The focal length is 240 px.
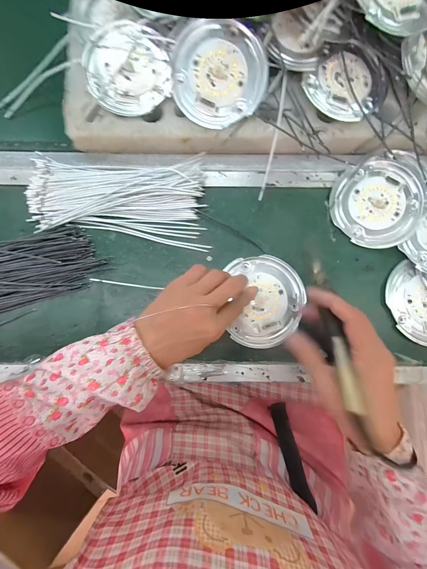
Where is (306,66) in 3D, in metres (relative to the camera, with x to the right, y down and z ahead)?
(0.107, -0.253, 0.282)

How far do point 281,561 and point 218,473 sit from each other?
94 mm

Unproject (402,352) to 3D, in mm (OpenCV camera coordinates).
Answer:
(221, 80, 285)

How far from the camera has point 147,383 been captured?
0.225 m

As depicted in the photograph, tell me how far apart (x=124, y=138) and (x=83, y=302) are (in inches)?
7.87

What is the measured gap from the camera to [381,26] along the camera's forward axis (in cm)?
25.9

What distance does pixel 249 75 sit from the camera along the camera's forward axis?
0.271 metres

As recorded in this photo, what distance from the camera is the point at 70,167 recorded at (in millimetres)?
295

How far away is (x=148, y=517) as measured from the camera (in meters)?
0.208

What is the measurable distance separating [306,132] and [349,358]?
0.256m

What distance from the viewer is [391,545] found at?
0.679ft

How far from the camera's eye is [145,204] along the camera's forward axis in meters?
0.292

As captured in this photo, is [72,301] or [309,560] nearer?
[309,560]

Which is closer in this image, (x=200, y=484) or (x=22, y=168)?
(x=200, y=484)

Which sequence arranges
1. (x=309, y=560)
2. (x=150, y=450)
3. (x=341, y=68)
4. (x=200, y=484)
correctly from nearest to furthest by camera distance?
(x=309, y=560)
(x=200, y=484)
(x=341, y=68)
(x=150, y=450)

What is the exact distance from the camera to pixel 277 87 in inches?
11.08

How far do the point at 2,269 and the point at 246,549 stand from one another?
354 millimetres

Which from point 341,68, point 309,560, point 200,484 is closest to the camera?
point 309,560

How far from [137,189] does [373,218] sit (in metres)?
0.287

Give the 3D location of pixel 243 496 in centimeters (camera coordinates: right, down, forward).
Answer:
(2.8, 20.0, 23.0)

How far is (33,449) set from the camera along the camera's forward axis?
200 mm

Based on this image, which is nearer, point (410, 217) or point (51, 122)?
point (410, 217)

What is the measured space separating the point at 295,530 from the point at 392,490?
0.089 meters
